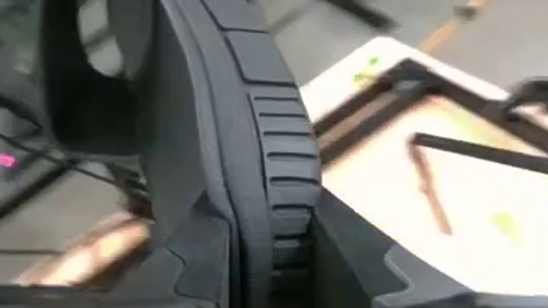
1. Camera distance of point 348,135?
The camera is 65.6 cm from point 348,135.
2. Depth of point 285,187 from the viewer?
About 9.2 cm.
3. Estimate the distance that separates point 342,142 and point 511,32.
Looks like 178.3 cm.
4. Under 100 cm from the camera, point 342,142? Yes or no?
yes
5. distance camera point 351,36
259.4 cm, roughly.
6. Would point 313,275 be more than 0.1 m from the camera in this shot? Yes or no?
no
